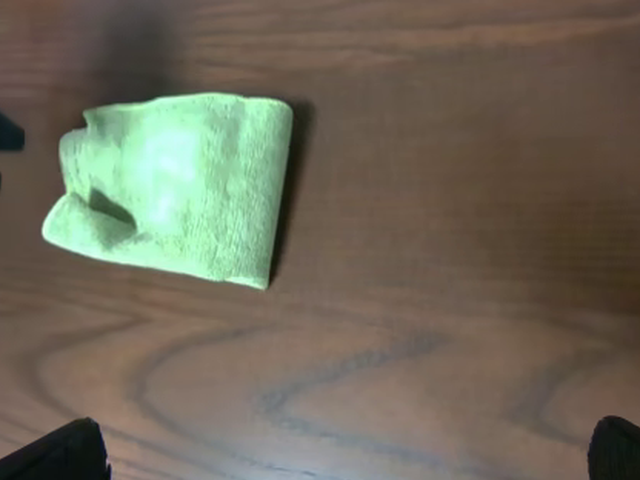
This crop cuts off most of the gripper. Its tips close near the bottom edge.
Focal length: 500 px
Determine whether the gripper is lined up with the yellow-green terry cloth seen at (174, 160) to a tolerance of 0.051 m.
no
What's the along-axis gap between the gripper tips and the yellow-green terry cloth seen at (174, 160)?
The approach depth from the fingertips to the yellow-green terry cloth seen at (174, 160) is about 23.0 cm.
